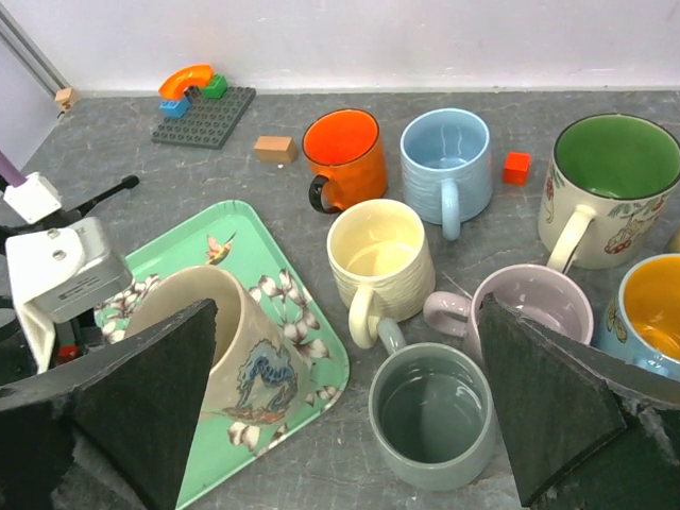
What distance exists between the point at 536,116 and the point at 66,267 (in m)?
0.550

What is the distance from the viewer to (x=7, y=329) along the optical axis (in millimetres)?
258

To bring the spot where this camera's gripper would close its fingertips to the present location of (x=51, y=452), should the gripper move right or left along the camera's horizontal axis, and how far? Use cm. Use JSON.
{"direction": "left", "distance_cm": 4.5}

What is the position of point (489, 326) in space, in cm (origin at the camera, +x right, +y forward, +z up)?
(4.5, 13.7, -2.2)

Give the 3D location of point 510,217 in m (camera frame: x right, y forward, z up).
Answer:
(0.188, 0.500, 0.041)

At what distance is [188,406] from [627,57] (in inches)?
25.67

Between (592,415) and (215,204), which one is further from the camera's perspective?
(215,204)

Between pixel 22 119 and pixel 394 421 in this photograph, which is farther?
pixel 22 119

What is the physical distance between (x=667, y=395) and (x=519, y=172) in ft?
1.554

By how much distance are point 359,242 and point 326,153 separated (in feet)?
0.393

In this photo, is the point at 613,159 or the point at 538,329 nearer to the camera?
the point at 538,329

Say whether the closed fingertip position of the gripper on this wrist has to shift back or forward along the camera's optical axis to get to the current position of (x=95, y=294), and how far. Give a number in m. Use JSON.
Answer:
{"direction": "forward", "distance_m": 0.078}

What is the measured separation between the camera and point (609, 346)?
0.329 metres

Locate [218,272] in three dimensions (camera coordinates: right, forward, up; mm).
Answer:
(-84, 321, -12)

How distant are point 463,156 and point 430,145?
0.038m

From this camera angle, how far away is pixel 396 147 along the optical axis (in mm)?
597

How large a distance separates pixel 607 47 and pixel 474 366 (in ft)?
1.518

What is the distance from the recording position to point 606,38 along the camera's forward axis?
544mm

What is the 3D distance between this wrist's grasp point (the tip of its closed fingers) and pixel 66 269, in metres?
0.145

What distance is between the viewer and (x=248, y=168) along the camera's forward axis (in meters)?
0.638

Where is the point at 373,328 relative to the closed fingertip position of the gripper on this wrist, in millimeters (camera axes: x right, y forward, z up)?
(29, 280, -52)

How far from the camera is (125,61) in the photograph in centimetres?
78.4

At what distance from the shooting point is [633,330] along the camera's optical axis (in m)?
0.295

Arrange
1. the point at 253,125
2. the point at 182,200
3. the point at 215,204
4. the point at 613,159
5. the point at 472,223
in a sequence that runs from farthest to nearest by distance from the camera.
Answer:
the point at 253,125 > the point at 182,200 > the point at 215,204 > the point at 472,223 > the point at 613,159

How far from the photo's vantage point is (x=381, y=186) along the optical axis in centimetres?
53.7

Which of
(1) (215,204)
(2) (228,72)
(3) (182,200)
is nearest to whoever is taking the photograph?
(1) (215,204)

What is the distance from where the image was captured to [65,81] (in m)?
0.867
